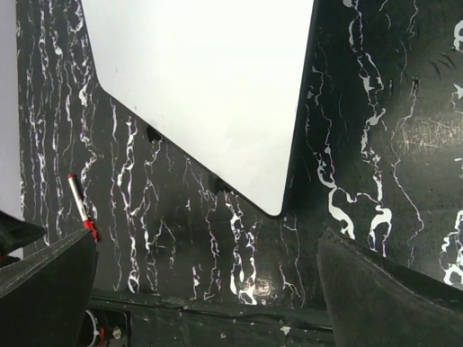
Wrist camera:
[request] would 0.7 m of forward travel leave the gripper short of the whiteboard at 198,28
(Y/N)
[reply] N
